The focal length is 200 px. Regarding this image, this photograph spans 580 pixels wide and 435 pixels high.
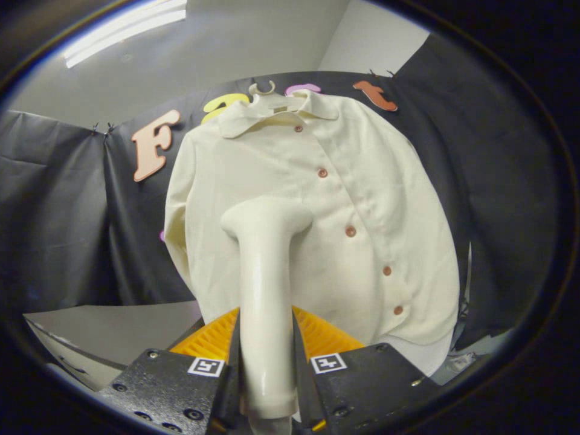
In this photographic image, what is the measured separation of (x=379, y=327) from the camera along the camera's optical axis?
20.9 cm

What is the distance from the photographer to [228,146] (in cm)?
28.5

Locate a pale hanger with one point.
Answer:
(269, 96)

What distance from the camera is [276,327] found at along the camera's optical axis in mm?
100

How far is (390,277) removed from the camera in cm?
23.5

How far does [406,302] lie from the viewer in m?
0.22

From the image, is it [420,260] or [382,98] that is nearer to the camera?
[420,260]

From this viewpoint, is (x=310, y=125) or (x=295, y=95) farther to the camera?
(x=295, y=95)

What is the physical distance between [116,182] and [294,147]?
0.79 meters

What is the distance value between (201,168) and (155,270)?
21.47 inches

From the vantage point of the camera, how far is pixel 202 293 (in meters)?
0.22

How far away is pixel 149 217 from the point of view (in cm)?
58.6

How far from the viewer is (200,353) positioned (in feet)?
0.23

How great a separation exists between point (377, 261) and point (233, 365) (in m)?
0.23

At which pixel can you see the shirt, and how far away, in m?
(316, 209), 0.259 m

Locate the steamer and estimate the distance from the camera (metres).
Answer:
(263, 290), 0.120 metres

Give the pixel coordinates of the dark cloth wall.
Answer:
(57,210)

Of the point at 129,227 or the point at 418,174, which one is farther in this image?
the point at 129,227

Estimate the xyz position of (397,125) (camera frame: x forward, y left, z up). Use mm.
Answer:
(730, -516, 489)

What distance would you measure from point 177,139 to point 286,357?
83.1cm

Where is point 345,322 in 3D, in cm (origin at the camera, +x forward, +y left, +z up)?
(20.8, -7.3, -14.9)
